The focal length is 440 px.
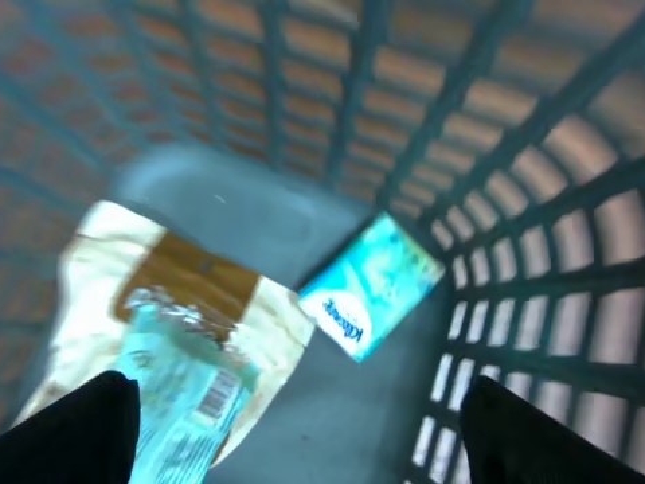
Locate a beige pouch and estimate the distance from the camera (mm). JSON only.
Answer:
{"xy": [164, 281], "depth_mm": 250}

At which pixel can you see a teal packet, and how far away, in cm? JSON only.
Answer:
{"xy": [180, 390], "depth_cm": 22.1}

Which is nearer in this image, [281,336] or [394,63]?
[394,63]

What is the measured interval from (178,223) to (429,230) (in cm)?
16.2

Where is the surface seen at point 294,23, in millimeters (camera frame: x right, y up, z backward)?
(-10, 77, -154)

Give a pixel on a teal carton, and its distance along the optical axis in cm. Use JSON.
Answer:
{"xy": [380, 303], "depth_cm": 25.5}

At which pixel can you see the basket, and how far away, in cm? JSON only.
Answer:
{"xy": [562, 202], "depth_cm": 17.6}

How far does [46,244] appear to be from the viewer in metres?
0.230

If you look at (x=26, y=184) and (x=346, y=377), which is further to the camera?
(x=346, y=377)

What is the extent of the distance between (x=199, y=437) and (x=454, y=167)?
0.187 m

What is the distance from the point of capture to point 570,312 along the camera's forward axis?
170mm

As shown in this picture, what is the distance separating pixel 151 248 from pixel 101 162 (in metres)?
0.058

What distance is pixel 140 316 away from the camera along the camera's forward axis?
228mm

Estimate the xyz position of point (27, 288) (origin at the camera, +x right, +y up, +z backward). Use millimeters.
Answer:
(-160, -25, -226)

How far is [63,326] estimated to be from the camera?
0.235 m

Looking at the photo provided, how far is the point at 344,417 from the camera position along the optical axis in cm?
26.8

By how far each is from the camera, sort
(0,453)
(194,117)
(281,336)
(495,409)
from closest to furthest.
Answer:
(0,453) → (495,409) → (194,117) → (281,336)

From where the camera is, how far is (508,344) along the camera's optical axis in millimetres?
202

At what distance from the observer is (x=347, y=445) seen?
0.869 ft

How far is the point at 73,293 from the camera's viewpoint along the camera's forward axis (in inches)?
9.47

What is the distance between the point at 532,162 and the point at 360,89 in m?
0.073
